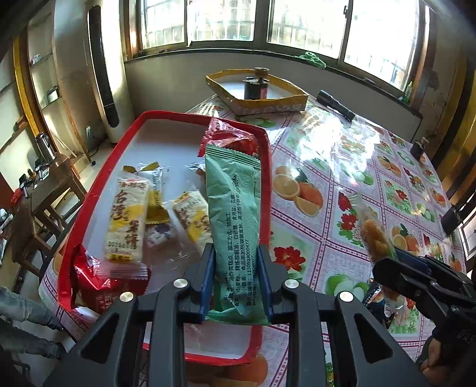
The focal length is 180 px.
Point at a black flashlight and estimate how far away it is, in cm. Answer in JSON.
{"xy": [334, 104], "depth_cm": 51.2}
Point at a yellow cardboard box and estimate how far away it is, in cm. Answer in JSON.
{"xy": [267, 107], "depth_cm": 34.8}
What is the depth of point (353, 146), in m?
0.385
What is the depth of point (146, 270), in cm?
12.7
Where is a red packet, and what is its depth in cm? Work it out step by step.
Position in the image: (229, 139)
Edges: (202, 137), (253, 136)
Apparent size = √((253 − 202)² + (137 − 136)²) = 51 px
Real size ≈ 6.3 cm
Distance = focal length × real size ÷ apparent size = 180 × 6.3 ÷ 51 = 22.2 cm
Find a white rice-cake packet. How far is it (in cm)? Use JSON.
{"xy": [126, 220], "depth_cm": 13.3}
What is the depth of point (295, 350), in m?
0.043
